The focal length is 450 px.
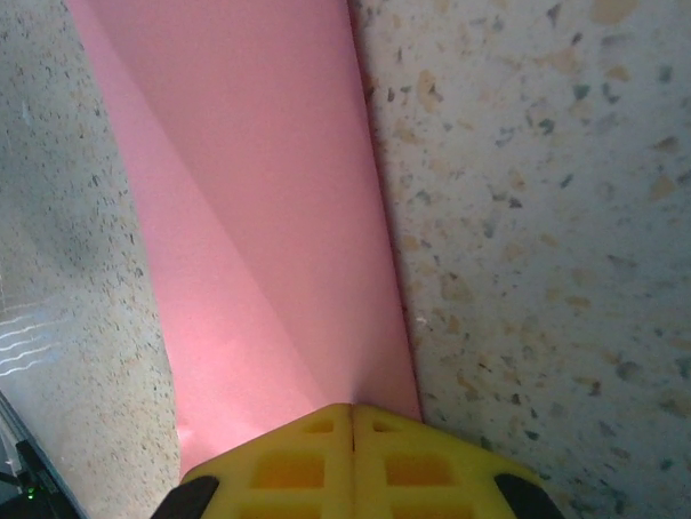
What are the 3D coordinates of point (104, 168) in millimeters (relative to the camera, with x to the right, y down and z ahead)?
(-82, -31, 152)

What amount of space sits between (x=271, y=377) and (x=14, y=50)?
0.18 metres

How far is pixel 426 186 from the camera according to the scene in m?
0.07

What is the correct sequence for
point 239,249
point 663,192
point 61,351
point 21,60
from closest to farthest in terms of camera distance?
1. point 663,192
2. point 239,249
3. point 21,60
4. point 61,351

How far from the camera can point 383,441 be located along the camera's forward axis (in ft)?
0.24

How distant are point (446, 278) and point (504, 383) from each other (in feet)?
0.06

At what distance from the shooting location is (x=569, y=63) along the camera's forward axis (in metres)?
0.05

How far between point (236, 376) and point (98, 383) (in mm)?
142

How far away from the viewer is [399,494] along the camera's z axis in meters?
0.06

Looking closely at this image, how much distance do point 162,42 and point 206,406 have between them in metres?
0.10

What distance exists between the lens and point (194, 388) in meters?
0.14

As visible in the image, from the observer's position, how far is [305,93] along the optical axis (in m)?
0.08

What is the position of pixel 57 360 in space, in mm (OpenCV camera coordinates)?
(-181, 63, 279)

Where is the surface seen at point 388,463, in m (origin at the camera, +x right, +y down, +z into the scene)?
(0.007, 0.032, 0.070)

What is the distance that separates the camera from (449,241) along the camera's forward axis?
68mm

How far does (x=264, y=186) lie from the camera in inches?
3.68

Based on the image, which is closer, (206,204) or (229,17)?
(229,17)

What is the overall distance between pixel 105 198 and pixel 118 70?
0.05 m

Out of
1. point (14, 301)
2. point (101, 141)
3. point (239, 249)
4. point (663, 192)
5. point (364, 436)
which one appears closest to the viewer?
point (663, 192)

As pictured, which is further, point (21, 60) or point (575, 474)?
point (21, 60)

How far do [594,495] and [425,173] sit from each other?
2.06 inches

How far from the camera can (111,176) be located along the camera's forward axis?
0.15 metres

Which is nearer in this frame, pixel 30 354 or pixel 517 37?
pixel 517 37
